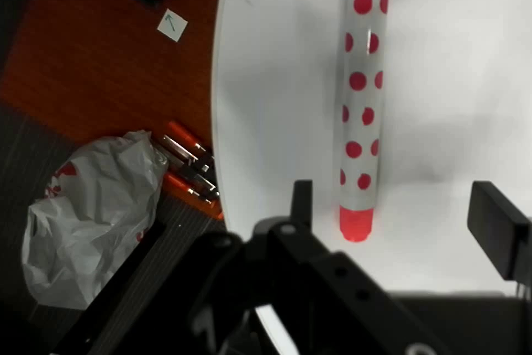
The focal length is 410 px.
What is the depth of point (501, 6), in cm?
17.4
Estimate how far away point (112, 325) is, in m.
1.152
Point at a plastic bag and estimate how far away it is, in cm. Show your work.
Pixel: (98, 217)
Edges: (30, 294), (149, 139)
Size in pixels = sqrt((149 - 30)^2 + (294 - 139)^2) = 195 px
Physical size ≈ 37.7 cm
Depth = focal length * physical size / size in pixels = 410 * 37.7 / 195 = 79.3 cm
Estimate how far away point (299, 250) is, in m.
0.109
